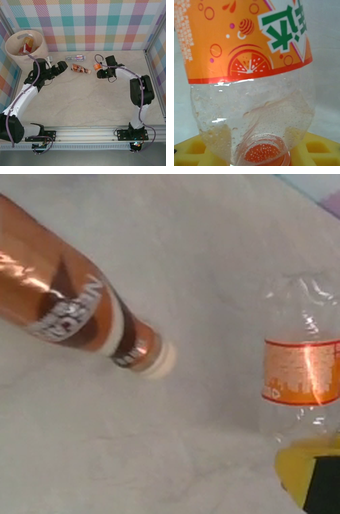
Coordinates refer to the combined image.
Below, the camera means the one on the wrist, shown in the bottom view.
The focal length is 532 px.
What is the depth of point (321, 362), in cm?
34.6
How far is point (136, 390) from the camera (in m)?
0.39
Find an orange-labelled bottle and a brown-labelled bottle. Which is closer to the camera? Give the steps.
Orange-labelled bottle: at (304, 359), depth ≈ 34.4 cm
Brown-labelled bottle: at (48, 304), depth ≈ 27.6 cm
Compare the depths: 27.6 < 34.4
Answer: brown-labelled bottle
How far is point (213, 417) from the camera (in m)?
0.44
